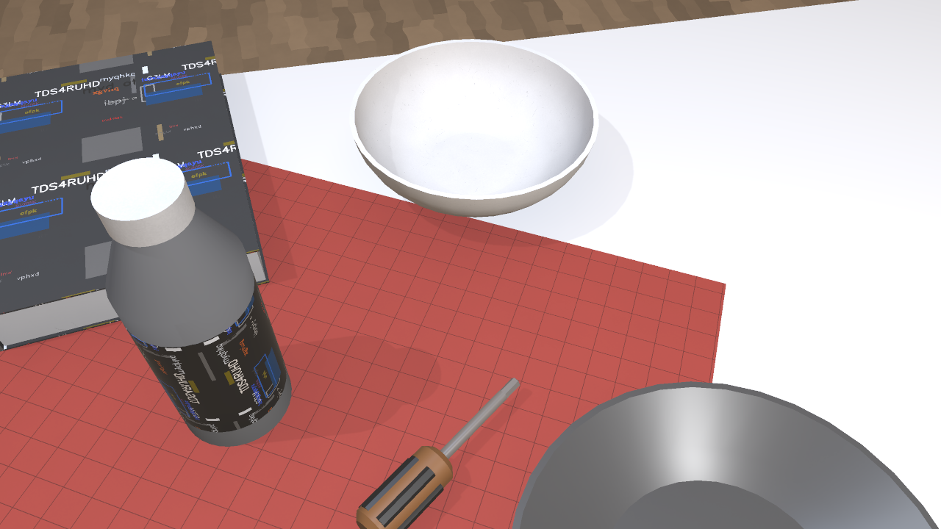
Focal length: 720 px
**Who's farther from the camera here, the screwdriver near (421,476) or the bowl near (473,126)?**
The bowl.

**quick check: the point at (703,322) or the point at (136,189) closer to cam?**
The point at (136,189).

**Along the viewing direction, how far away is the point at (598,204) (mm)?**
Roughly 440mm.

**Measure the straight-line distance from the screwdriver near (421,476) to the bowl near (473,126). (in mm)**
Roughly 251mm.

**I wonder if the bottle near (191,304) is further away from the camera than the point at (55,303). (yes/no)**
No.

